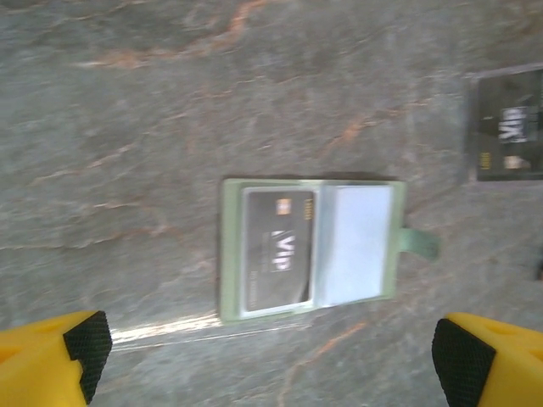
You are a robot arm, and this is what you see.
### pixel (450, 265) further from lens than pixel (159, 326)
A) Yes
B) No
A

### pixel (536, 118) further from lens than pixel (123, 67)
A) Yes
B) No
A

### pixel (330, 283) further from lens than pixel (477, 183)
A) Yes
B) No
B

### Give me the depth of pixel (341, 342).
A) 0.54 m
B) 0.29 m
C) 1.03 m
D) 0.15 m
B

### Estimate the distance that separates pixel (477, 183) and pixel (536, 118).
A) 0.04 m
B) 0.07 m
B

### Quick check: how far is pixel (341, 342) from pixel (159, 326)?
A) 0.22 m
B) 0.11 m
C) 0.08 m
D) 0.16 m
D

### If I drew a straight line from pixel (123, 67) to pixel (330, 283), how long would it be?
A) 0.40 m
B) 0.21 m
B

